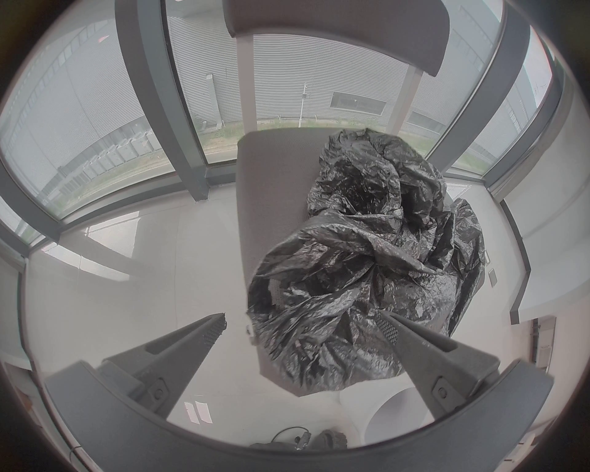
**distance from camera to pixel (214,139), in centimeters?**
58.2 centimeters.

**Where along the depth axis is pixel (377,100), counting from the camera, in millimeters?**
529 millimeters.

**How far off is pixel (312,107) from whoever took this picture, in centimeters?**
54.1 centimeters.

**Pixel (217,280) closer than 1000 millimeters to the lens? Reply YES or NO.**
YES.

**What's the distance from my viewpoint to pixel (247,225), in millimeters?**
163 millimeters.

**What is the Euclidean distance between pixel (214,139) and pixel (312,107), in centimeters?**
44.0 centimeters.

